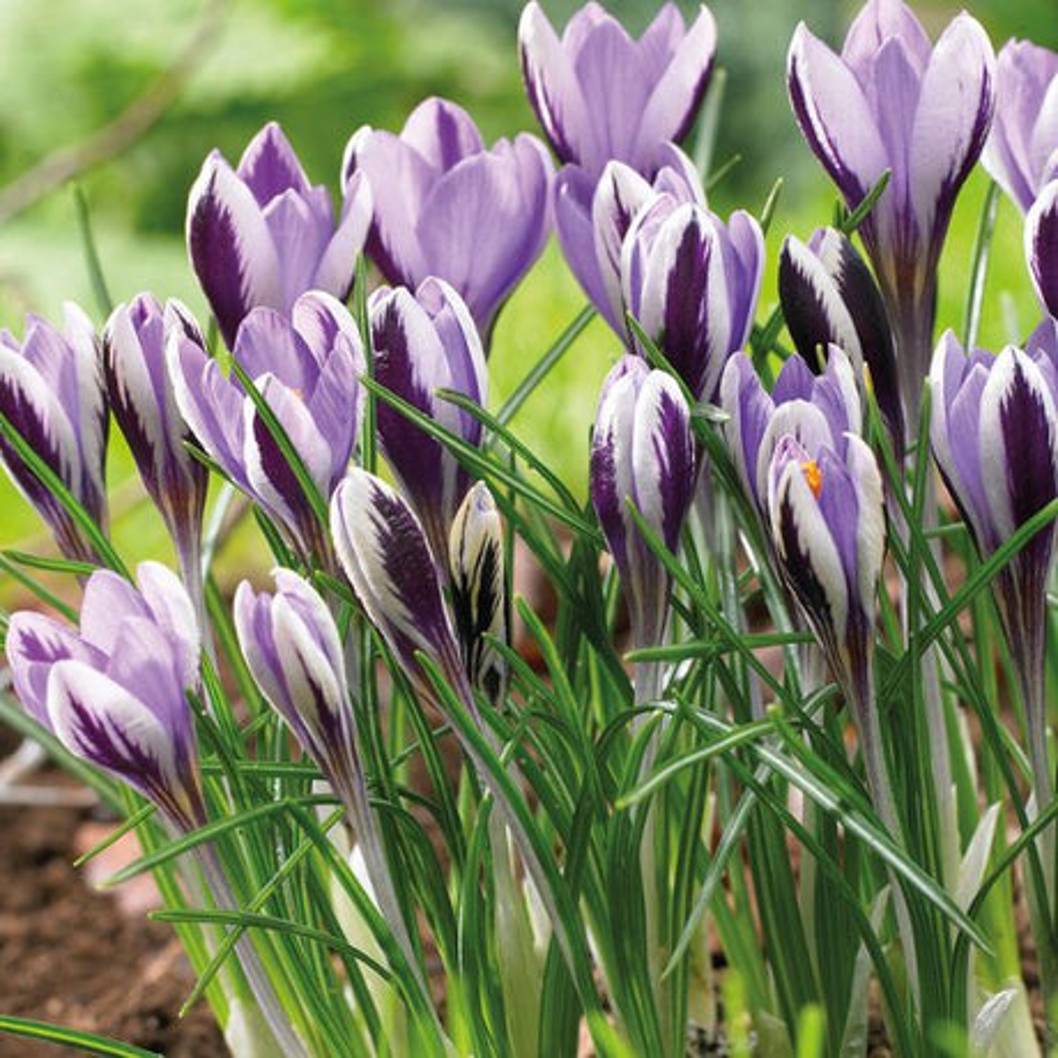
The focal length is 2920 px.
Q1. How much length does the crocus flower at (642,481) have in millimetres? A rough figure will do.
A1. 43

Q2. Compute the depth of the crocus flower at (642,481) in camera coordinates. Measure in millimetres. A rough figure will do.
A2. 436

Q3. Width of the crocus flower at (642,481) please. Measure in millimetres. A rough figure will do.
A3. 15

